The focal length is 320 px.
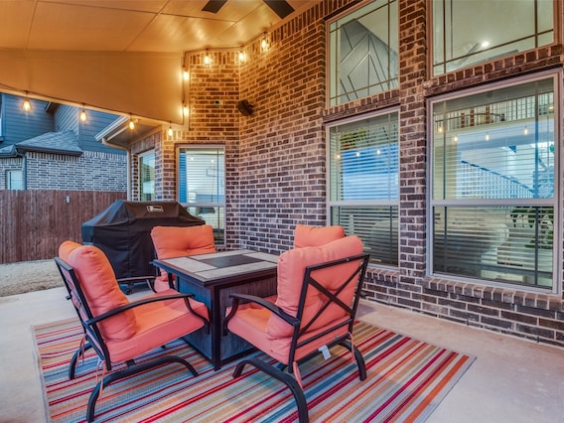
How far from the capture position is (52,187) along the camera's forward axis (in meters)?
9.50

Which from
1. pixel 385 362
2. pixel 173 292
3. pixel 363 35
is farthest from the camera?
pixel 363 35

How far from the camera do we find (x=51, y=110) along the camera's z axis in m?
11.9

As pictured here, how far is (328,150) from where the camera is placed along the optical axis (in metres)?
4.48

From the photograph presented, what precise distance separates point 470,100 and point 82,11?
432 cm

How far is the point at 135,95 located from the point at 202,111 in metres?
1.08

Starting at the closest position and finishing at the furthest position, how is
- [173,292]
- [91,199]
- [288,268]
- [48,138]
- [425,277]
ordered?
1. [288,268]
2. [173,292]
3. [425,277]
4. [91,199]
5. [48,138]

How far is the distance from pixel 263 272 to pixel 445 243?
2099 millimetres

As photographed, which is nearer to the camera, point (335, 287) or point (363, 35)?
point (335, 287)

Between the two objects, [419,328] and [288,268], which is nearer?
[288,268]

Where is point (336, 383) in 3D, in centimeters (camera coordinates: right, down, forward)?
(38, 120, 219)

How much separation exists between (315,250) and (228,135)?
4378 mm

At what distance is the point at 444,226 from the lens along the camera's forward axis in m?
3.41

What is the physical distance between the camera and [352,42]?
4.33 metres

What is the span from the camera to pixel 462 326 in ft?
10.3

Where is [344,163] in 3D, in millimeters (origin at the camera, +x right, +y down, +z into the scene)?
(877, -677, 4399)

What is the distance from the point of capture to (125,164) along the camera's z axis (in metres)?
10.6

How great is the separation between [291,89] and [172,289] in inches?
133

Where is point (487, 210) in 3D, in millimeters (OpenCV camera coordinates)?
(2078, -15, 3111)

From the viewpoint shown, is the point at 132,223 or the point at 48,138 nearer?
the point at 132,223

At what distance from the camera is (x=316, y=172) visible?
178 inches

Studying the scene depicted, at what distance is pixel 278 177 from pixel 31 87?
11.5ft

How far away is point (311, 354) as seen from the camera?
2082mm
